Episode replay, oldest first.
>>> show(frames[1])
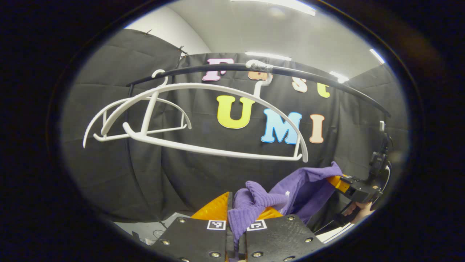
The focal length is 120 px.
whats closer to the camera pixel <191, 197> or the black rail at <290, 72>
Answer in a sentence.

Comparing pixel <191, 197> with the black rail at <290, 72>, the nearer to the camera is the black rail at <290, 72>.

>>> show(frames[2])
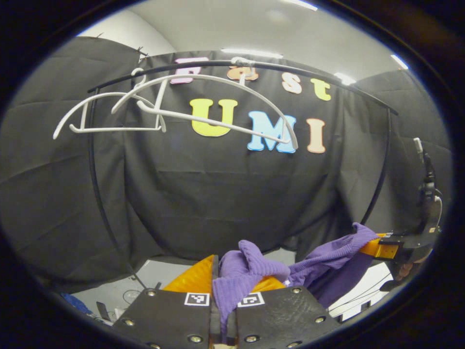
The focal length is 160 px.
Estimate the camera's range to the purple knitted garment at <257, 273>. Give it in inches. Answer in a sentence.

The depth of the purple knitted garment at <257, 273> is 3.4 inches.

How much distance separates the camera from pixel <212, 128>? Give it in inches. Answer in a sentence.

From the lens, pixel <212, 128> is about 40.0 inches away.

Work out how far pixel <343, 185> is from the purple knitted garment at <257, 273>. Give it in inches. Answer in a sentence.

distance from pixel <343, 185> to the purple knitted garment at <257, 273> is roughly 46.0 inches

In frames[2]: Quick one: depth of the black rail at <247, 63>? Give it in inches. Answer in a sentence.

Relative to the camera, the black rail at <247, 63> sits at a depth of 9.4 inches.

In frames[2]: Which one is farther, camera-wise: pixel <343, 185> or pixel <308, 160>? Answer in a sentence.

Of pixel <343, 185> and pixel <308, 160>, the more distant from the viewpoint is pixel <308, 160>.

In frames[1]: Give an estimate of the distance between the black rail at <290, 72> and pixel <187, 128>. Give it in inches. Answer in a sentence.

From the black rail at <290, 72> to pixel <187, 128> it is 38.7 inches.

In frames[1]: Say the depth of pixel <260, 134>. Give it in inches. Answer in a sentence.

The camera sees pixel <260, 134> at a depth of 38.1 inches.

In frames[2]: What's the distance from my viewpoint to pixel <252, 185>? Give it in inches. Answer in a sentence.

Pixel <252, 185> appears at a camera distance of 43.8 inches.

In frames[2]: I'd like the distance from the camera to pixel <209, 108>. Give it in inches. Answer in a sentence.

Seen from the camera, pixel <209, 108> lies at a depth of 40.1 inches.

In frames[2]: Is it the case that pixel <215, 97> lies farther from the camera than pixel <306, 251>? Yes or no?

no

